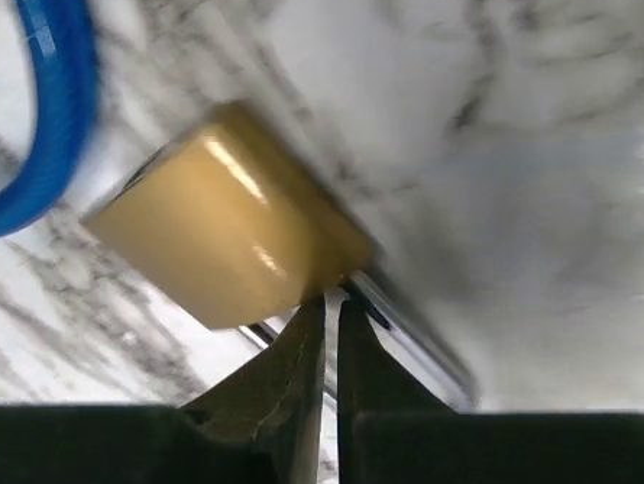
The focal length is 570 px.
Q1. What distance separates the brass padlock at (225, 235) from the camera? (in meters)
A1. 0.136 m

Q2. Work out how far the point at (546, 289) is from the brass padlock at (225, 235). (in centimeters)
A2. 7.4 cm

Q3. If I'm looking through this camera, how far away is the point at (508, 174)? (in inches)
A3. 4.1 in

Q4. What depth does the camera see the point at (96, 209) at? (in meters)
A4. 0.170 m

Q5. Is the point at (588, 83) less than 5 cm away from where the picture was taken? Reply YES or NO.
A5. NO

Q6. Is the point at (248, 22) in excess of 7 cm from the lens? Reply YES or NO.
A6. YES

